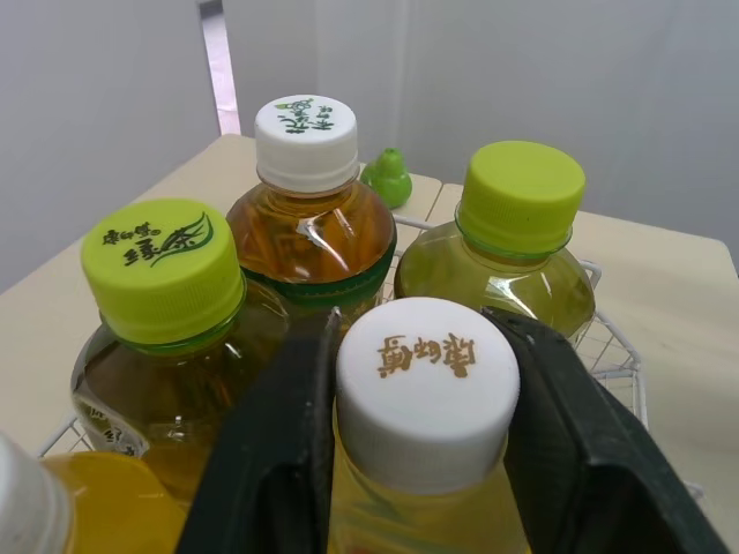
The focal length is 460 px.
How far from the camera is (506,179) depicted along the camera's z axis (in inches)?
4.19

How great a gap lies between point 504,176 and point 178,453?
0.345 ft

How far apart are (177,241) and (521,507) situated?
81mm

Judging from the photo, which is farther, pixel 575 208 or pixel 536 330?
pixel 575 208

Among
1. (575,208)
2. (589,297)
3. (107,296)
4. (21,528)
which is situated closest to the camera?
(21,528)

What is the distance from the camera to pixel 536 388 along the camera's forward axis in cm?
6.9

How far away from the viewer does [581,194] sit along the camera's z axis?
0.107 metres

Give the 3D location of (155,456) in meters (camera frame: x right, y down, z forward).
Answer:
(-0.055, 0.045, 0.114)

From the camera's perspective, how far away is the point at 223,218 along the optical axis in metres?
0.100

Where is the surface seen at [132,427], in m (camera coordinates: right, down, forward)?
(-0.059, 0.036, 0.111)

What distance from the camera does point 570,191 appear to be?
0.340 feet

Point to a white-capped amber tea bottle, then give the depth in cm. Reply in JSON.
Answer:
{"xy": [306, 218], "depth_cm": 14.3}

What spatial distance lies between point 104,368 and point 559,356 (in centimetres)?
10.4

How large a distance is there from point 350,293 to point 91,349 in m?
0.074

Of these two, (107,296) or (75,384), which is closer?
(107,296)

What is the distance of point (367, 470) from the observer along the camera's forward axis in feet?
0.251

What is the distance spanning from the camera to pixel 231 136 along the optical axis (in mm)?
789

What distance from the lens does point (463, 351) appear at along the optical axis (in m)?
0.077
